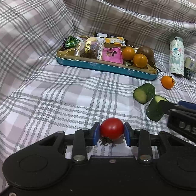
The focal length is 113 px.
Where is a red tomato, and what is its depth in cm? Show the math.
Location: (111, 128)
Edges: (108, 138), (116, 117)
Size in the image = sqrt((116 - 108)**2 + (138 - 117)**2) = 22 px
Actual size ~ 2.9 cm
Depth = focal length * actual size / size in the image = 113 * 2.9 / 22 = 14.9 cm
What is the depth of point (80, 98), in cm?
20.4
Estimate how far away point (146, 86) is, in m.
0.227
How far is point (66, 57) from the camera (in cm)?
26.8
